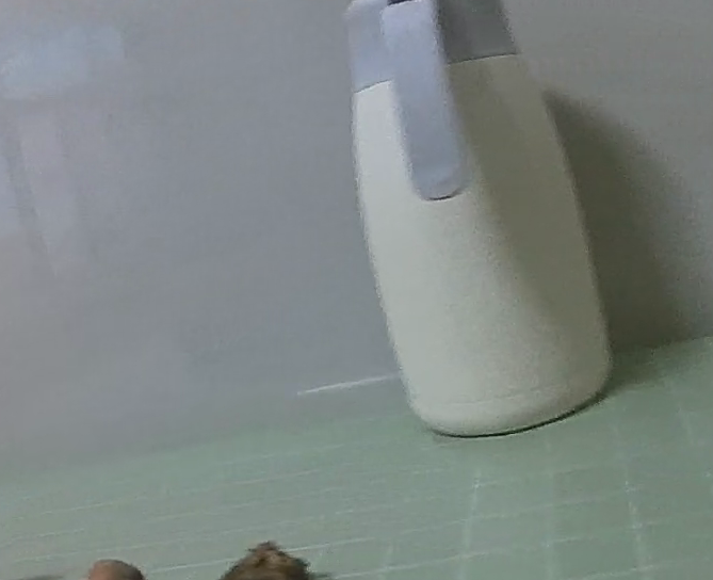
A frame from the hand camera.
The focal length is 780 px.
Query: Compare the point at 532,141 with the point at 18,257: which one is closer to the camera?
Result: Comparing the point at 532,141 with the point at 18,257, the nearer to the camera is the point at 532,141.
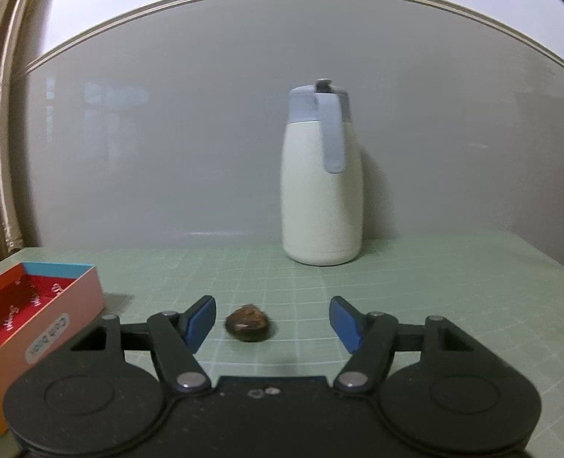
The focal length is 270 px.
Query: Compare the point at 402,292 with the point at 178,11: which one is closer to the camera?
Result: Comparing the point at 402,292 with the point at 178,11, the nearer to the camera is the point at 402,292.
